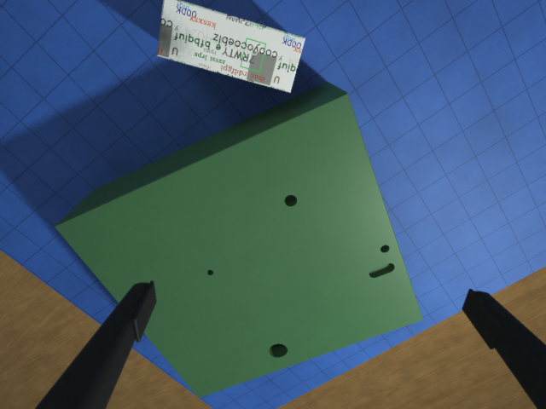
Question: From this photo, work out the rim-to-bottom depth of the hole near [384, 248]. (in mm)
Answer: 4mm

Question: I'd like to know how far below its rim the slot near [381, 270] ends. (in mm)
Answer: 4mm

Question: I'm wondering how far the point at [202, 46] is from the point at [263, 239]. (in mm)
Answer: 119mm

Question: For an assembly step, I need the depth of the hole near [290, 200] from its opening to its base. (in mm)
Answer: 7mm

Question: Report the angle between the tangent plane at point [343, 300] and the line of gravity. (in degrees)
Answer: 90 degrees

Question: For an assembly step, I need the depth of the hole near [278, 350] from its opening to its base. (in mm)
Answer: 10mm

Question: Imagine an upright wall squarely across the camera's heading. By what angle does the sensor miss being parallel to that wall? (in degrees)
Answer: 65 degrees

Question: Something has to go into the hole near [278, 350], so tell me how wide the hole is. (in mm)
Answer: 15mm

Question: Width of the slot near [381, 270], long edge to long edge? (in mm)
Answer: 8mm

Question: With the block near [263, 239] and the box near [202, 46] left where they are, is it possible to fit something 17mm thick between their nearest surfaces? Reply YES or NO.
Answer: NO

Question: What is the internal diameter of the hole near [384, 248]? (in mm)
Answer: 6mm

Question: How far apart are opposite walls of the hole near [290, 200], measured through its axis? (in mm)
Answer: 8mm

